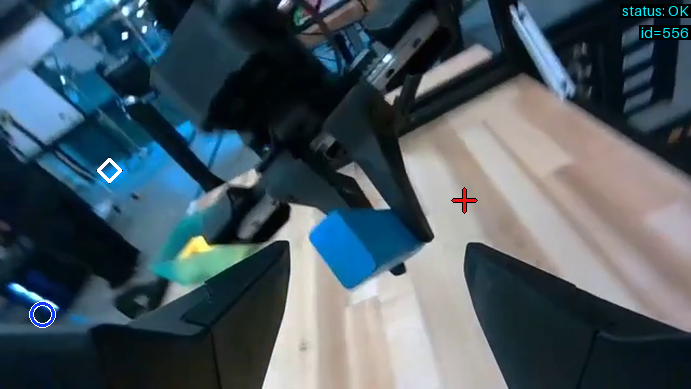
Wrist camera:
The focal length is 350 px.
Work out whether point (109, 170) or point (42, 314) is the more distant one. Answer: point (109, 170)
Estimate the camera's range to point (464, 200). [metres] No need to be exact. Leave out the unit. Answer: 0.4
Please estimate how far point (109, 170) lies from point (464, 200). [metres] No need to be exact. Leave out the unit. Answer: 4.8
